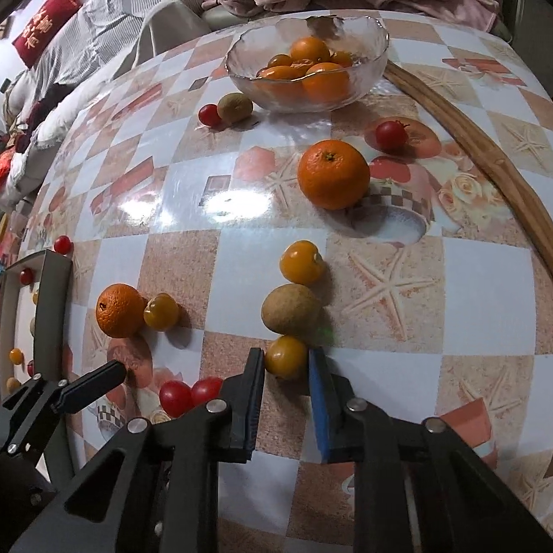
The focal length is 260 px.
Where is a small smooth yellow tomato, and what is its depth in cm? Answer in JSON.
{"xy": [287, 354], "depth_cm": 11.5}
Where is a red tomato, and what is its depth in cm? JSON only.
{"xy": [174, 394], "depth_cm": 12.7}
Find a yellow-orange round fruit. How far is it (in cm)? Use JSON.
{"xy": [332, 169], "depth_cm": 11.5}
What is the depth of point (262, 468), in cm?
12.2
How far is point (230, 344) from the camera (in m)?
0.141
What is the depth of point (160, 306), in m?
0.137
